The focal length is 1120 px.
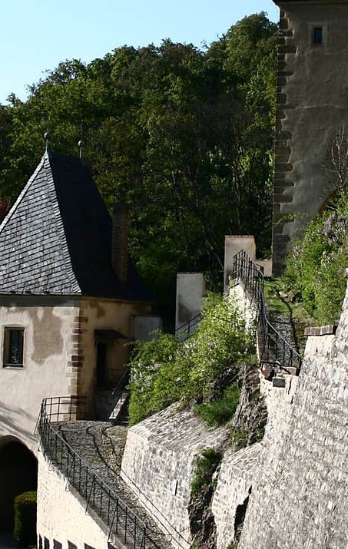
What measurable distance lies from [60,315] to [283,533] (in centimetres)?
2244

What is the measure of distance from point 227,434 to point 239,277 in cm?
657

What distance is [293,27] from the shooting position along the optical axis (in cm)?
2912

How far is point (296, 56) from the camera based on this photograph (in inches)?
1143

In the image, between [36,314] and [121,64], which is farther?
[121,64]

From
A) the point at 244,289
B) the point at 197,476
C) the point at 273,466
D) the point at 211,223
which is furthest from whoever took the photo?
the point at 211,223

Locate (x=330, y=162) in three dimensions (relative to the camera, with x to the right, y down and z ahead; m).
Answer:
(3.99, -2.85, 28.53)

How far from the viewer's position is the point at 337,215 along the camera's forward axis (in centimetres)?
2261

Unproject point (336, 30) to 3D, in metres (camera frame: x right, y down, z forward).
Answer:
(4.16, -6.26, 28.90)

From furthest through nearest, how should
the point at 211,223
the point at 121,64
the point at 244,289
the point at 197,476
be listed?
the point at 121,64 → the point at 211,223 → the point at 244,289 → the point at 197,476

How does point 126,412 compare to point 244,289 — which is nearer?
point 244,289

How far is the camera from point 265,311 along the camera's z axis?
2165cm

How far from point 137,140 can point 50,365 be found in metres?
15.5

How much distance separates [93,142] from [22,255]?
1269 centimetres

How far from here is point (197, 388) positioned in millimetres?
25328

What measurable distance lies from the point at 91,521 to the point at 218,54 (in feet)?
130

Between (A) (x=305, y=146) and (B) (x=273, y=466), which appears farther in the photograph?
(A) (x=305, y=146)

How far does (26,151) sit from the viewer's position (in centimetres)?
5220

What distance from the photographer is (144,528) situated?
2209cm

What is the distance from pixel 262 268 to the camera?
94.0 feet

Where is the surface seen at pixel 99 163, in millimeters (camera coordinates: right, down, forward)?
(-3127, -4638, 47231)

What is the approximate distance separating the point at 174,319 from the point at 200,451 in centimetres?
2267

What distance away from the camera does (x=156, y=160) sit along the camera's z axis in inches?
1835
